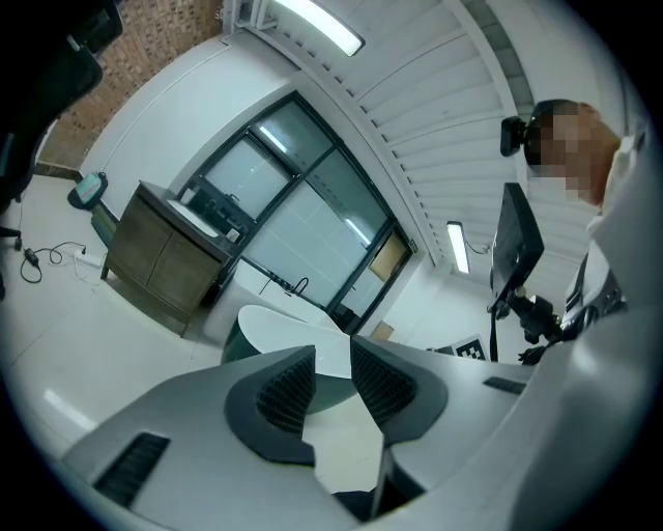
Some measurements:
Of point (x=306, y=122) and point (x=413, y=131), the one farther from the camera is point (x=306, y=122).
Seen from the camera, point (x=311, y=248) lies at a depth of 209 centimeters.
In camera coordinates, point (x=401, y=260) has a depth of 302 centimeters.
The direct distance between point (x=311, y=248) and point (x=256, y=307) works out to 120 centimeters.
